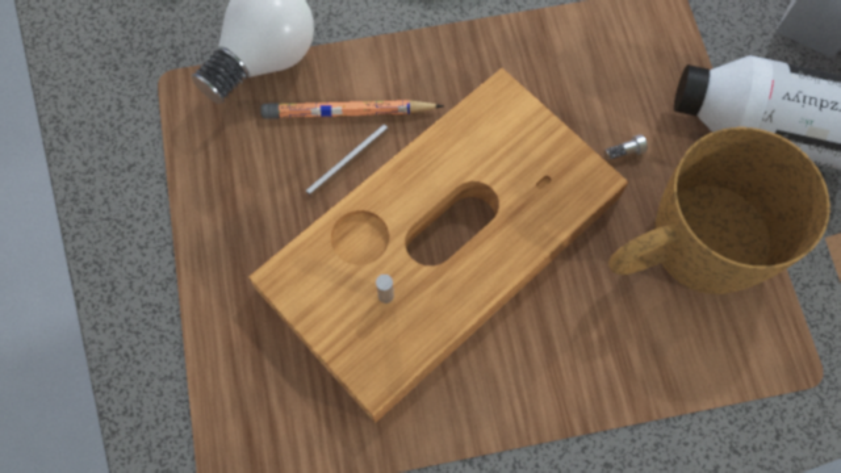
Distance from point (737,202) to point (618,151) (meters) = 0.080
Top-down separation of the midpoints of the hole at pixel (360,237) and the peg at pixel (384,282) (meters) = 0.039
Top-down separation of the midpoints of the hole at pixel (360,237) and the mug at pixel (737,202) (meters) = 0.214
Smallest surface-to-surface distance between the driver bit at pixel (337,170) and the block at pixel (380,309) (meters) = 0.023
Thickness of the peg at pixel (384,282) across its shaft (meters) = 0.009
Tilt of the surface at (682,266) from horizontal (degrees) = 83
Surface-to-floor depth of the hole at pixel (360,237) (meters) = 0.006
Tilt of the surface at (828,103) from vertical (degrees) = 77
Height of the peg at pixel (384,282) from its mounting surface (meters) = 0.026
